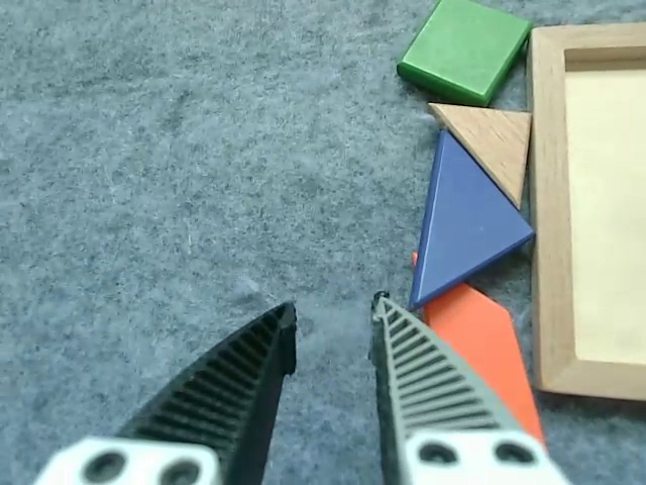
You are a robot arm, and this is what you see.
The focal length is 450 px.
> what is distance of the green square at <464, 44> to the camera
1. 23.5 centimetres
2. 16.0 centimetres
2
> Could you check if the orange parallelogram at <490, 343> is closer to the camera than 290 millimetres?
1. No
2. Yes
2
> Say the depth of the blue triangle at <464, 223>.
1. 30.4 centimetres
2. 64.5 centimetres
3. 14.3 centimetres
3
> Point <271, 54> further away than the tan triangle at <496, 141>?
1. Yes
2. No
1
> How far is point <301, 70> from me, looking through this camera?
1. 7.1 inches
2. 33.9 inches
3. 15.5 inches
1
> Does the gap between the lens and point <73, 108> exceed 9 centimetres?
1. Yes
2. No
1
